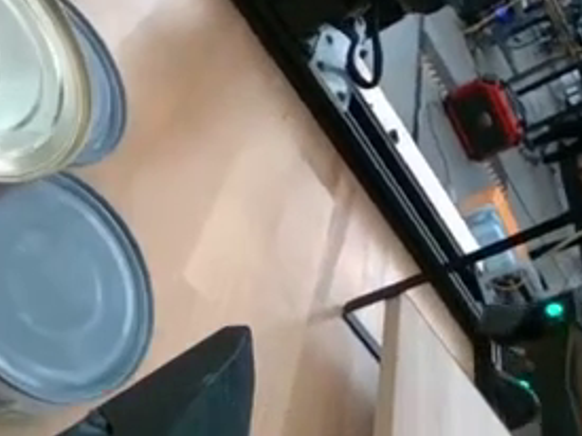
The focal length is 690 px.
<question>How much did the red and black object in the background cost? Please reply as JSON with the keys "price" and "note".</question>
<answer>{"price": null, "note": "The photo doesn't show what it cost, so I can't tell."}</answer>
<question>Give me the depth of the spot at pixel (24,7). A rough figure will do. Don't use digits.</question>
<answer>eight inches</answer>
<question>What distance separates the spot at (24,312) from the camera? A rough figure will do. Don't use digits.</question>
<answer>nine inches</answer>
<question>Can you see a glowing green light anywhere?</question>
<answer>Yes, there is a glowing green light on the dark equipment at the right.</answer>
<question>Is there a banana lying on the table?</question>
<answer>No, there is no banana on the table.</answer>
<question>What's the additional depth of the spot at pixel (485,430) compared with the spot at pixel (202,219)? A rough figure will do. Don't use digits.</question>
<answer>four inches</answer>
